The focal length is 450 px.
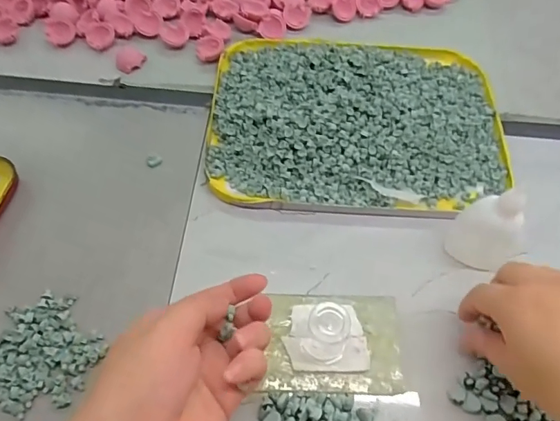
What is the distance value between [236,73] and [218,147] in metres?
0.094

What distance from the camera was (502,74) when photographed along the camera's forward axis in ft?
1.562

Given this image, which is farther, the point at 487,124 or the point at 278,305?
the point at 487,124

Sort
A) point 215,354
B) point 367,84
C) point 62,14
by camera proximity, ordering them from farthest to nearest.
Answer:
point 62,14
point 367,84
point 215,354

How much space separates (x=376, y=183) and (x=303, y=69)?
0.135m

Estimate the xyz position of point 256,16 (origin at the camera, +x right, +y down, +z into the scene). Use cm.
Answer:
(-2.5, -21.1, 48.7)

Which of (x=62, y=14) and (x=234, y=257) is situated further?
(x=62, y=14)

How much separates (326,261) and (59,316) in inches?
7.99

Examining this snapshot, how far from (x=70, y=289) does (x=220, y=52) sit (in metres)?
0.277

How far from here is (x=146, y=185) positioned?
15.28 inches

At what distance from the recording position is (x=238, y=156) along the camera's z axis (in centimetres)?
40.0

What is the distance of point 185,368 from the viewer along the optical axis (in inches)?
8.88

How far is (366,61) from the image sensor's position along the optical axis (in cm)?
42.8

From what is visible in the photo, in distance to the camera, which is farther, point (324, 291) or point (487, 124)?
point (487, 124)

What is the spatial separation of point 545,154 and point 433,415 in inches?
11.28

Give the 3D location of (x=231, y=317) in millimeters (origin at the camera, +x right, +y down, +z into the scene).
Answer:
(-31, 69, 287)

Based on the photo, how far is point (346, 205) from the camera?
38.0cm

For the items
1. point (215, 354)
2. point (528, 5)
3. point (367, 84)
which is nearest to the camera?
point (215, 354)

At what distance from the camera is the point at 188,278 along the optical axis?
0.349 metres

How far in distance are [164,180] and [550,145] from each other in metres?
0.378

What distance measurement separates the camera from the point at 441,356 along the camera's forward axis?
0.321 metres

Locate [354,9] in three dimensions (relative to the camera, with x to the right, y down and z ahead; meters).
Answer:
(0.086, -0.231, 0.516)

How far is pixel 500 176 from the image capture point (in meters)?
0.403
